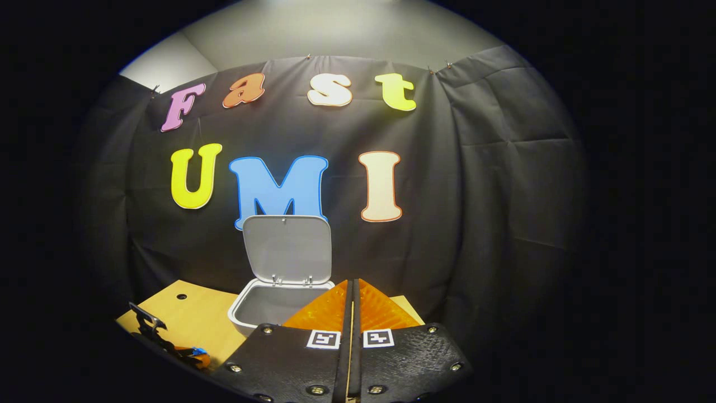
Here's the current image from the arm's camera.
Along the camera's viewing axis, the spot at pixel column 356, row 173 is 64.1 centimeters out.
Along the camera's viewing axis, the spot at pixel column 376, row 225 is 67.5 centimeters out.
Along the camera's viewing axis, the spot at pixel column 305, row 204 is 59.6 centimeters out.
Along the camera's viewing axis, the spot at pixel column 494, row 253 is 53.7 centimeters out.
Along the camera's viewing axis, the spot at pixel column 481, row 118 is 57.9 centimeters out.
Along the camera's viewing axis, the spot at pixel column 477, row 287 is 57.2 centimeters out.
